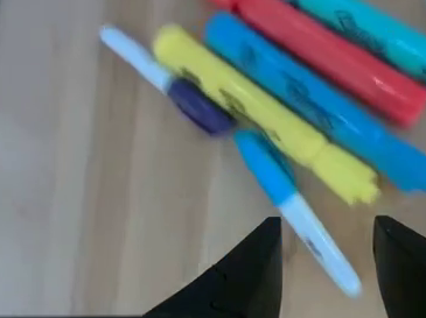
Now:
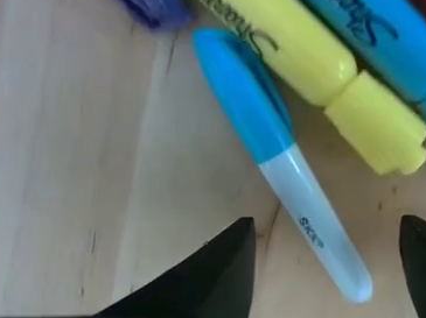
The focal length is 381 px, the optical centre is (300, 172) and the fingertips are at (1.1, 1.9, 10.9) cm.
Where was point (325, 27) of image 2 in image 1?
[305, 122]
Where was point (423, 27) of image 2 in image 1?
[359, 114]
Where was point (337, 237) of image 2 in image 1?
[332, 250]
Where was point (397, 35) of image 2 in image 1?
[342, 121]
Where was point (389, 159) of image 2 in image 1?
[352, 193]
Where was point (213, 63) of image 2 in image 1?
[246, 150]
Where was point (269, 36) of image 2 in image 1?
[274, 131]
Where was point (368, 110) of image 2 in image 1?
[334, 165]
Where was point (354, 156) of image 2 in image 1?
[334, 195]
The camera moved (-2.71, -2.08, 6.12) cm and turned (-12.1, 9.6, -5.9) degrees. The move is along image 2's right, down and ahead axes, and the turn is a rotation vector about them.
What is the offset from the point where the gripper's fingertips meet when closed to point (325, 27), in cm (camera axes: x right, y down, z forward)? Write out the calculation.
Same point in image 1: (305, 122)
Lens distortion: small
Without the rotation = (305, 122) rotated by (12.1, -9.6, 5.9) degrees = (249, 33)
Disparity in x = 249 - 325 = -76 px
Pixels from centre = 249 - 300 = -51 px
Depth = (focal length * move right - pixels from centre * move ahead) / disparity = (381 * (-2.71) - (-51) * 6.12) / (-76) = (-1032.51 - (-312.12)) / (-76) = -720.39 / (-76) = 9.5 cm
Right of the camera = (x - centre x) * depth / focal length = (325 - 300) * 9.5 / 381 = 0.6 cm
Down from the camera = (y - centre y) * depth / focal length = (27 - 172) * 9.5 / 381 = -3.6 cm
From the fingertips = (right, down, depth) - fingertips = (0.6, -3.6, 9.5) - (1.1, 1.9, 10.9) = (-0.5, -5.5, -1.4) cm
Would the fingertips close on that exact spot? no
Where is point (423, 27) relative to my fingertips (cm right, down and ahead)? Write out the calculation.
Same point in image 1: (359, 114)
Lens distortion: small
Without the rotation = (359, 114) rotated by (12.1, -9.6, 5.9) degrees = (306, 32)
Disparity in x = 306 - 423 = -117 px
Pixels from centre = 306 - 300 = 6 px
Depth = (focal length * move right - pixels from centre * move ahead) / disparity = (381 * (-2.71) - 6 * 6.12) / (-117) = (-1032.51 - 36.72) / (-117) = -1069.23 / (-117) = 9.1 cm
Right of the camera = (x - centre x) * depth / focal length = (423 - 300) * 9.1 / 381 = 2.9 cm
Down from the camera = (y - centre y) * depth / focal length = (27 - 172) * 9.1 / 381 = -3.5 cm
From the fingertips = (right, down, depth) - fingertips = (2.9, -3.5, 9.1) - (1.1, 1.9, 10.9) = (1.8, -5.4, -1.8) cm
Would the fingertips close on that exact spot? no
